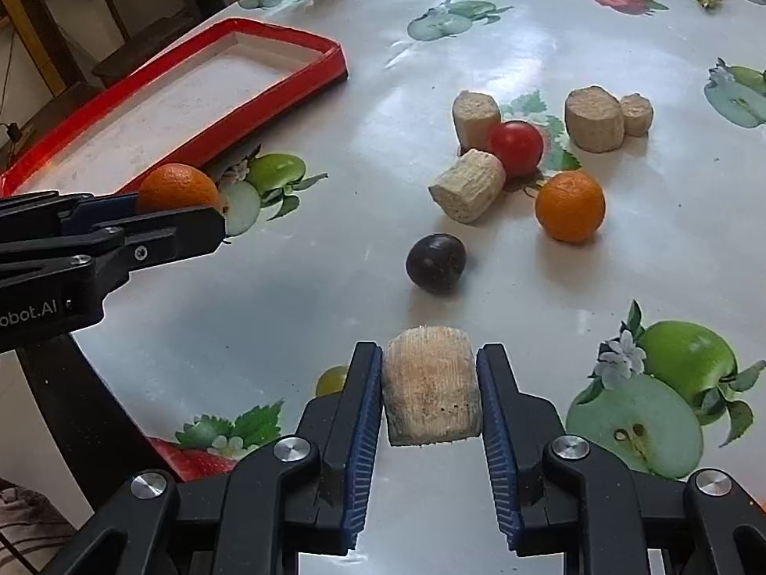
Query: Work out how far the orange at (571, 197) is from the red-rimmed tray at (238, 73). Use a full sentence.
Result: Measured in 3D, the distance from the orange at (571, 197) to the red-rimmed tray at (238, 73) is 0.334 m.
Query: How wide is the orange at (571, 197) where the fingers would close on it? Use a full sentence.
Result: The span of the orange at (571, 197) from edge to edge is 0.034 m.
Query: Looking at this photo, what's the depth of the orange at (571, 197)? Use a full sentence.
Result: In this image, the depth of the orange at (571, 197) is roughly 0.220 m.
